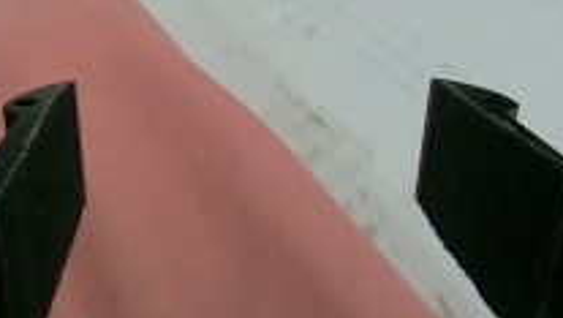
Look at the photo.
What's the length of the vector from the cloth located at (161, 265) to pixel (254, 126)? Tell me briefly.
Roughly 6.2 centimetres in a straight line.
How far away from the viewer does pixel (537, 53) sit? Tell me briefly.
Roughly 25.9 centimetres.
camera to pixel (107, 308) distance pls
Tell me briefly.
Around 17.6 centimetres.
Could you tell me how far apart pixel (360, 104) and pixel (452, 47) really are? Tell me briefly.
About 5.3 centimetres, straight-line.
Quick one: the cloth located at (161, 265) nearer the lens than pixel (452, 47)?
yes
